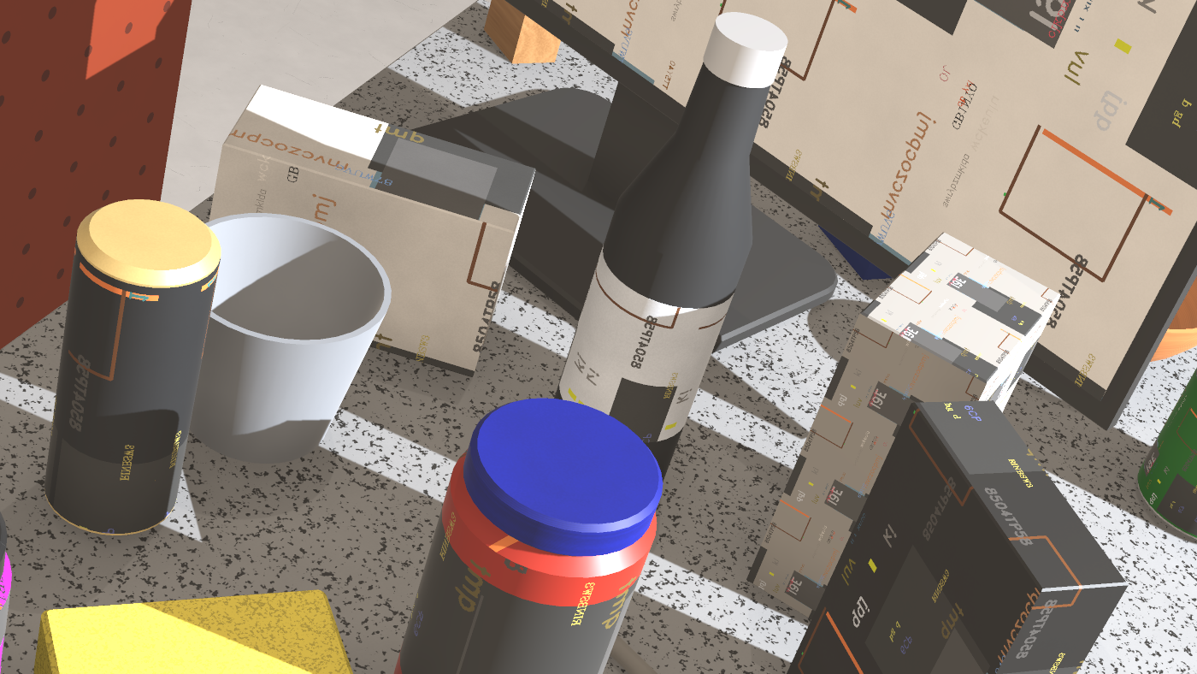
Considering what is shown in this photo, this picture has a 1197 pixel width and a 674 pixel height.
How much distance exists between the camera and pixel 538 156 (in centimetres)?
108.5

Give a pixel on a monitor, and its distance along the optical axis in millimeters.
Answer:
[899,156], 920 millimeters

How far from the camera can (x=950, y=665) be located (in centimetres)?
69.5

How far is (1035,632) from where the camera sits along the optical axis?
66.3 cm

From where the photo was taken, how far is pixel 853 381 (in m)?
0.790

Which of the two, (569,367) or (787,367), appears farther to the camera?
(787,367)

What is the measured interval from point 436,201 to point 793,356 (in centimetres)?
23.1

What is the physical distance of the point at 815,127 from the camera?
949mm

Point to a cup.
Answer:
[283,298]

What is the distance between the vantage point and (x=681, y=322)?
0.816 m

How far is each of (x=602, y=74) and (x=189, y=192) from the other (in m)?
1.389

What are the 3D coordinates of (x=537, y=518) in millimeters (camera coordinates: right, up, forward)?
(-20, -60, 639)

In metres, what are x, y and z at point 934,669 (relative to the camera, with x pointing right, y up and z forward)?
(0.122, -0.121, 0.704)

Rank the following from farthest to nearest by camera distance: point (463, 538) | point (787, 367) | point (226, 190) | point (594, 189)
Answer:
point (594, 189) > point (787, 367) > point (226, 190) > point (463, 538)

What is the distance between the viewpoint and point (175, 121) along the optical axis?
2.613 metres

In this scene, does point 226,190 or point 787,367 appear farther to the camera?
point 787,367

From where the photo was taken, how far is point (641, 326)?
2.685 ft

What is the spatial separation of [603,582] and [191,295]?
7.53 inches

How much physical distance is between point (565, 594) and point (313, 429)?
0.723 feet
